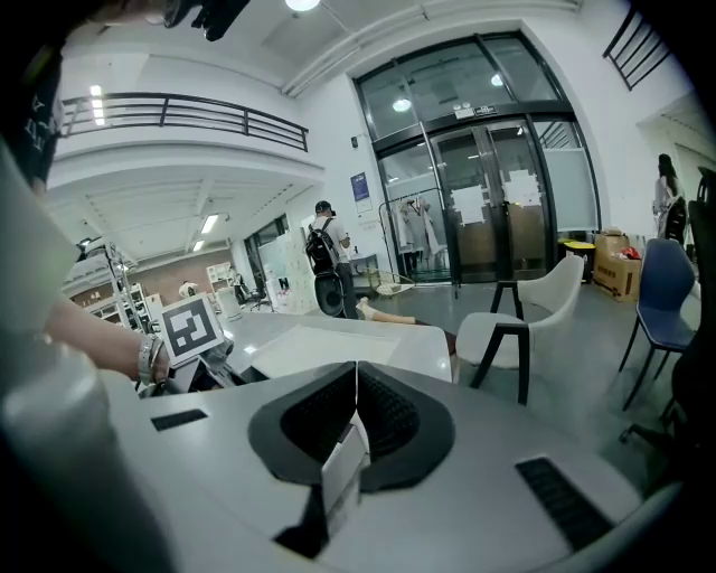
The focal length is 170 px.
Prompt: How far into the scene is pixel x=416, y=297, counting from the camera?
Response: 2.55 m

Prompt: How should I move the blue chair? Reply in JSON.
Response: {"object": "blue chair", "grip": "hold the backrest firmly with both hands", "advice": "lift it so the legs don't scrape the floor"}

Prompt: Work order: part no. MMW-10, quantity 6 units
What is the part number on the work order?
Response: The part number is MMW-10.

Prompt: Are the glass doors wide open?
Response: No, the glass doors are closed.

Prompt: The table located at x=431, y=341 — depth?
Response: 0.29 m

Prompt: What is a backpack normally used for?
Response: A backpack is used for carrying belongings on your back.

